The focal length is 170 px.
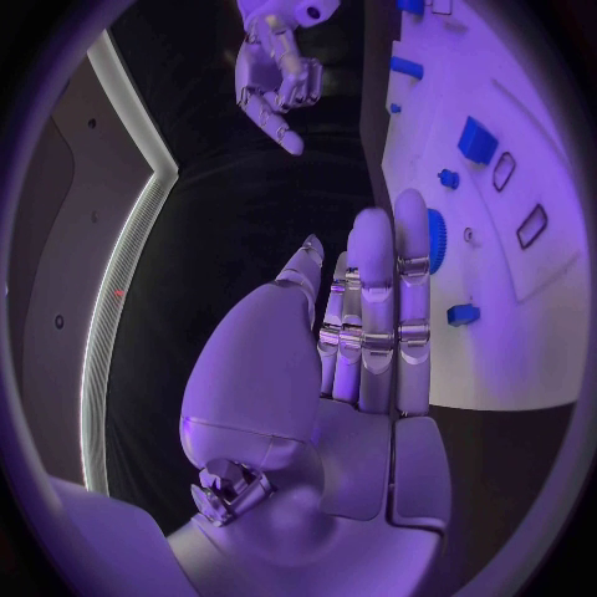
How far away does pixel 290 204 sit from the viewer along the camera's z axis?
0.717 metres

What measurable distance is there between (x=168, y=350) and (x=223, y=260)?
40.4cm

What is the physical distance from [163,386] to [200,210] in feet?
2.444

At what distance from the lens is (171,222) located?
0.839 meters

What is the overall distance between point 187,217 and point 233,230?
38.3 centimetres

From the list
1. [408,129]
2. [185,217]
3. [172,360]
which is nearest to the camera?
[408,129]

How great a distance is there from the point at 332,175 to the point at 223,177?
2.148 feet

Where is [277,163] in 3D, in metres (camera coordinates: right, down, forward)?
(-0.132, -0.602, 0.816)

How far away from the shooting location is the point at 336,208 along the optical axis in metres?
0.667

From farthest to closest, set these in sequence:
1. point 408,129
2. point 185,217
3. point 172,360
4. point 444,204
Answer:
point 185,217, point 172,360, point 408,129, point 444,204

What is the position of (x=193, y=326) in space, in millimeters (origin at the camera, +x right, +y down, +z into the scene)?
(-446, 90, 606)

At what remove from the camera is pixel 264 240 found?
26.91 inches

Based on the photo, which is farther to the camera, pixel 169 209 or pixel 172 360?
pixel 169 209

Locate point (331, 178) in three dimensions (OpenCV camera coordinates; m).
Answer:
(0.142, -0.464, 0.725)

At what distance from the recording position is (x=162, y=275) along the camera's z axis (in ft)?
2.361

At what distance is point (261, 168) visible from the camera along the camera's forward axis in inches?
32.46

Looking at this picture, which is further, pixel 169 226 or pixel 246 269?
pixel 169 226

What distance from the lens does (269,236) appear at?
68.6 centimetres

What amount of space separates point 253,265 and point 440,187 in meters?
0.630

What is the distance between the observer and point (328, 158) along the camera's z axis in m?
0.770

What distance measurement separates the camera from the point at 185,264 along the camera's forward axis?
714 millimetres

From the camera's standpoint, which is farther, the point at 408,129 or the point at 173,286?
the point at 173,286

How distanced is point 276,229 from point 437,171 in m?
0.632
